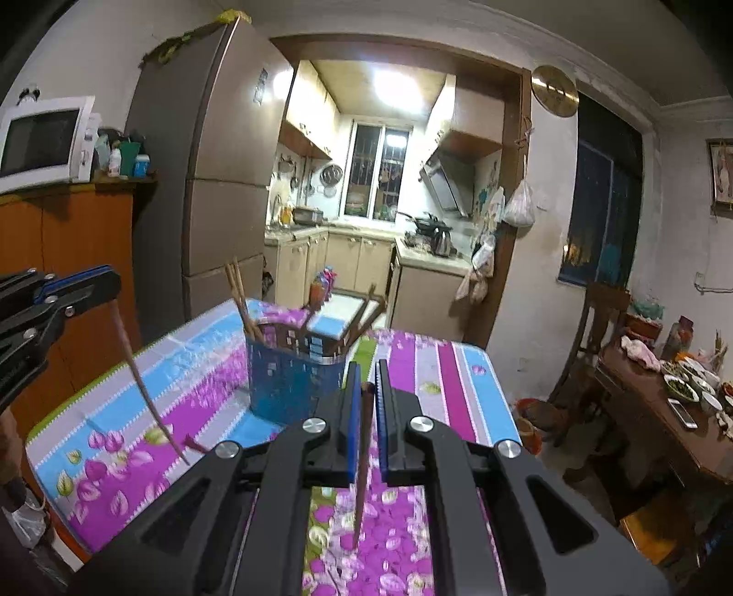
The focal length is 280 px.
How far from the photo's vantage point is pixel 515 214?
1265mm

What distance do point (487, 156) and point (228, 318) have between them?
2057mm

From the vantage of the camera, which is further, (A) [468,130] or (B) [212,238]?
(A) [468,130]

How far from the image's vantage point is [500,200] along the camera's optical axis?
1.392 meters

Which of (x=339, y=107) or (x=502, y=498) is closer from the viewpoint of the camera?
(x=502, y=498)

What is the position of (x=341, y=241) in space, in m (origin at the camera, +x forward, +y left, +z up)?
(3.162, 0.312, 0.702)

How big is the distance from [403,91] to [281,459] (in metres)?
3.023

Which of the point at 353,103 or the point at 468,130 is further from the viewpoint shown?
the point at 353,103

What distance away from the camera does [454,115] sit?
1.422 metres

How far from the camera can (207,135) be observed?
2.374ft

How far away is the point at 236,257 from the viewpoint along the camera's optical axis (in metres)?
1.134

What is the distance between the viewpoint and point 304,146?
2.540 metres

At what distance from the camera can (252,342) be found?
0.352m

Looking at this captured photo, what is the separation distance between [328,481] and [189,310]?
1.059m

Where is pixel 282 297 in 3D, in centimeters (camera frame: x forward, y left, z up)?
(201.1, 63.4, 4.1)

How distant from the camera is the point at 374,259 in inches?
124.80

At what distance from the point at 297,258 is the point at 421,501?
210.9 centimetres

